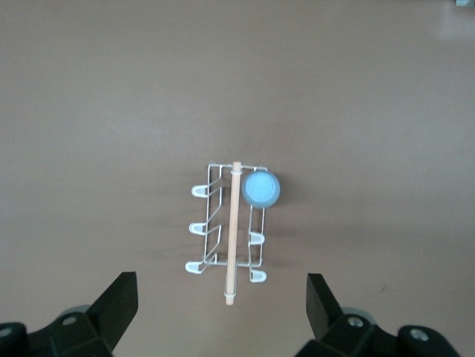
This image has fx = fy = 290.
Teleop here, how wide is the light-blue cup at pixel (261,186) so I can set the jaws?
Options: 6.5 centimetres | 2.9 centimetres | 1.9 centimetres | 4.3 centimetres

6.5 centimetres

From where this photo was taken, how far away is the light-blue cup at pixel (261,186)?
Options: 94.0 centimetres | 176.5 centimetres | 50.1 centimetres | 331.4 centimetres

50.1 centimetres

